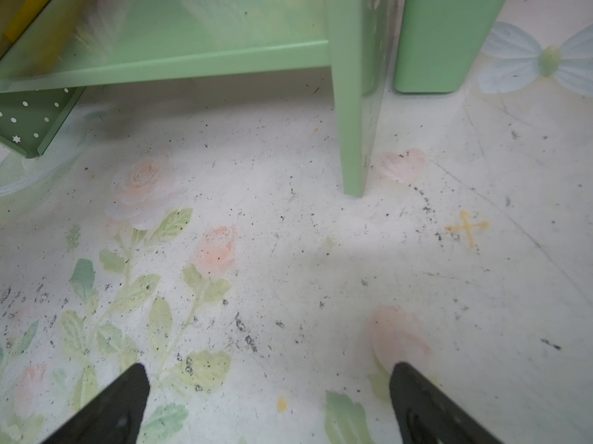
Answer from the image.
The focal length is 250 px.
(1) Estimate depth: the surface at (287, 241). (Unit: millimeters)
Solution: 214 millimeters
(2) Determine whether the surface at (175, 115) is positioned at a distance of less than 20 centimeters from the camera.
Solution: No
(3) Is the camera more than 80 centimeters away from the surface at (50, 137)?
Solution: No
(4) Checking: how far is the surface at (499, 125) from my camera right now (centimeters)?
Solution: 21.9 centimeters
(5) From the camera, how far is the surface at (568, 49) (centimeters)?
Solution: 23.4 centimeters
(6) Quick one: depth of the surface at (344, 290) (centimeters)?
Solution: 19.0 centimeters
